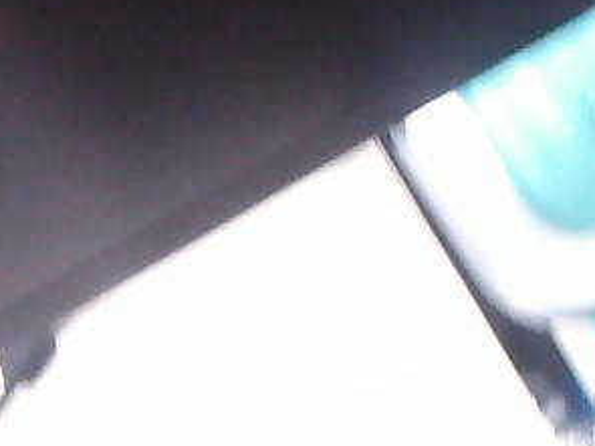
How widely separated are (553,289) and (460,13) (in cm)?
11.2

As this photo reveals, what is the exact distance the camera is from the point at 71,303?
7.77 inches

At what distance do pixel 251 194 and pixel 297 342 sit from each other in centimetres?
18.6

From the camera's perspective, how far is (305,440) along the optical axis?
0.359m

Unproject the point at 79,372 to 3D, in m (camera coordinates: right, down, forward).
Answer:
(-0.090, 0.062, 0.385)

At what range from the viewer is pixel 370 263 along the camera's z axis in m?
0.380

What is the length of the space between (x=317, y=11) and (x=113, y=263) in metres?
0.071

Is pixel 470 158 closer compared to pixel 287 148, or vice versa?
pixel 287 148

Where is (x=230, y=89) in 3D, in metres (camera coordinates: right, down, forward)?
(-0.011, -0.023, 0.158)

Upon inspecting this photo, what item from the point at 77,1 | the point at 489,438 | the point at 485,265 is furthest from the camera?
the point at 489,438

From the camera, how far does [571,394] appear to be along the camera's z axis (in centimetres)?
29.9

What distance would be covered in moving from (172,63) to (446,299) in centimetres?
24.4

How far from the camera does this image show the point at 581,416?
29.7cm

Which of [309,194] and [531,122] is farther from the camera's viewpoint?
[309,194]

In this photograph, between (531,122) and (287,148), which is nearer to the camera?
(287,148)

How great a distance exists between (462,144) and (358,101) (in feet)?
0.332

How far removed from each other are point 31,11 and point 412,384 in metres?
0.266

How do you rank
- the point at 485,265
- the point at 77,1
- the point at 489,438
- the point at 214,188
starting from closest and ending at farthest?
1. the point at 77,1
2. the point at 214,188
3. the point at 485,265
4. the point at 489,438

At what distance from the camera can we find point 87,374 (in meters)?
0.385

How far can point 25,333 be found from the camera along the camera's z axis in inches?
7.83

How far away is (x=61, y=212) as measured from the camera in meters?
0.166

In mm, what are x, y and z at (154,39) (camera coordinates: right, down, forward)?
(-21, -27, 138)

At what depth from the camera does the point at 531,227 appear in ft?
0.874
